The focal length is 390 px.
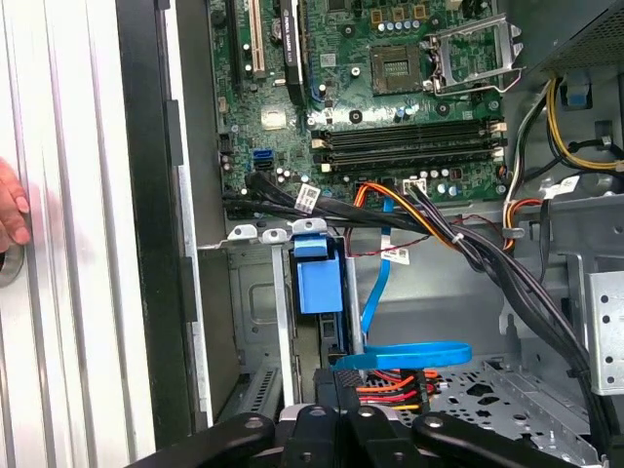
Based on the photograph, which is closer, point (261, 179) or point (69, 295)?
point (261, 179)

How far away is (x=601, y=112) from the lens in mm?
334

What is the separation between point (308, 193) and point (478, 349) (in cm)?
21.8

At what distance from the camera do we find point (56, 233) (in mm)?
363

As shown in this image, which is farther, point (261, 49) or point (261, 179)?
point (261, 49)

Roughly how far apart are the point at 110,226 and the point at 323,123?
21.9 centimetres

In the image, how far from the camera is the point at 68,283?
363 millimetres

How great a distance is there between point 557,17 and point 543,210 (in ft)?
0.425

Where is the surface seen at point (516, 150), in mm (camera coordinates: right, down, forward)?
(174, -74, 324)

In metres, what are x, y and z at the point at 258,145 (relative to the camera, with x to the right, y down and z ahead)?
(-0.044, -0.080, 0.335)

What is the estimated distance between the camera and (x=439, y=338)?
13.74 inches

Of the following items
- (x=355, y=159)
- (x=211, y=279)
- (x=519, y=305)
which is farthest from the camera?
(x=355, y=159)

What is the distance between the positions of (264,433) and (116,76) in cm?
36.6

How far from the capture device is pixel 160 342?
181 mm

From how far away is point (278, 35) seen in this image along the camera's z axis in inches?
12.84

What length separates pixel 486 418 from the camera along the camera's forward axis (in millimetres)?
256

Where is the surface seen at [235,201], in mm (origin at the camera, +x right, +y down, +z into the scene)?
(-58, -29, 304)

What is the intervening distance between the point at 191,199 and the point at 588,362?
0.760 feet

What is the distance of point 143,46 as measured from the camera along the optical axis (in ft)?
0.591

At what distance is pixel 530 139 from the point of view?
334 millimetres

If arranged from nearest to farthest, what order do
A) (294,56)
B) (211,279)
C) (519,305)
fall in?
(519,305) → (294,56) → (211,279)

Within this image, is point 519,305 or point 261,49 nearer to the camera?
point 519,305

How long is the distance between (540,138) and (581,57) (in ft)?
0.237
